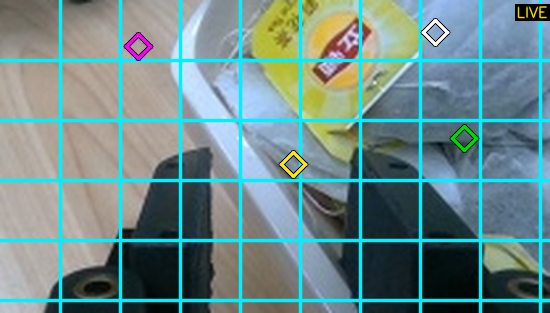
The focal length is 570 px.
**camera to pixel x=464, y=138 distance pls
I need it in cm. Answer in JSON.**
{"value_cm": 12.2}

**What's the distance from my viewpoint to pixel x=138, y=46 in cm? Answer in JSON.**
{"value_cm": 21.7}

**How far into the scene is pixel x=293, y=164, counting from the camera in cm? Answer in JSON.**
{"value_cm": 12.1}

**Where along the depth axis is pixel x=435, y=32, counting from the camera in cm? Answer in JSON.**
{"value_cm": 12.8}

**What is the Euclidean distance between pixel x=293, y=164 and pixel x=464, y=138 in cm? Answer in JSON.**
{"value_cm": 3.6}

